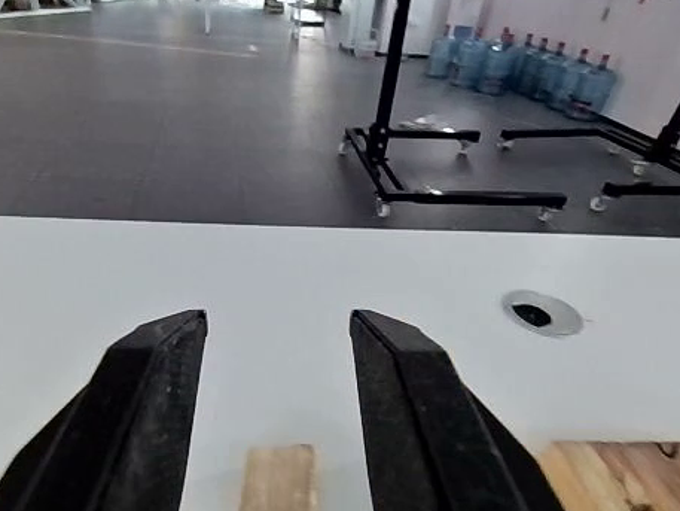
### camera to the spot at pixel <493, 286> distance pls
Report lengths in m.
0.397 meters

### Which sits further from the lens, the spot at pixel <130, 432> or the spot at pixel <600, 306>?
the spot at pixel <600, 306>

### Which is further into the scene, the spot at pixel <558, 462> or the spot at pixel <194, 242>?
the spot at pixel <194, 242>

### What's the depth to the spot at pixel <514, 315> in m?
0.367 meters

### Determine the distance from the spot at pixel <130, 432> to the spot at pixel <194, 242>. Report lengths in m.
0.359 meters

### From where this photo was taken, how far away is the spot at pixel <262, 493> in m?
0.211 meters

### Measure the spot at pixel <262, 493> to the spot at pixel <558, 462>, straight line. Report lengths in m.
0.152 meters

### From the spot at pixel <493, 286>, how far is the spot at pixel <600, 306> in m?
0.083 meters

